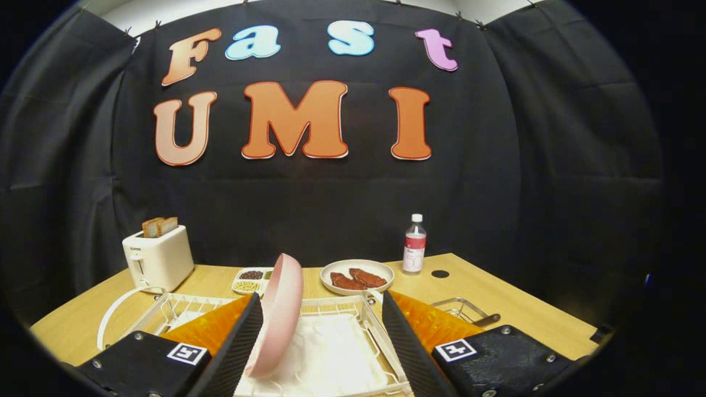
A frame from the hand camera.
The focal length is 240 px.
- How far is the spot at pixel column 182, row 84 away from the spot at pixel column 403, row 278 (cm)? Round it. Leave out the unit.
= 107
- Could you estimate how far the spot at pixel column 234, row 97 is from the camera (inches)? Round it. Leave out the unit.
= 26
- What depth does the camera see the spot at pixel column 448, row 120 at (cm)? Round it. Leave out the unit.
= 80
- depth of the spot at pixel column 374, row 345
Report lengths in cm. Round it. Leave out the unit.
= 32
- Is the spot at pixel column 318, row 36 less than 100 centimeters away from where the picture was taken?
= yes
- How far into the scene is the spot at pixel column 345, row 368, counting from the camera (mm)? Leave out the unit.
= 259
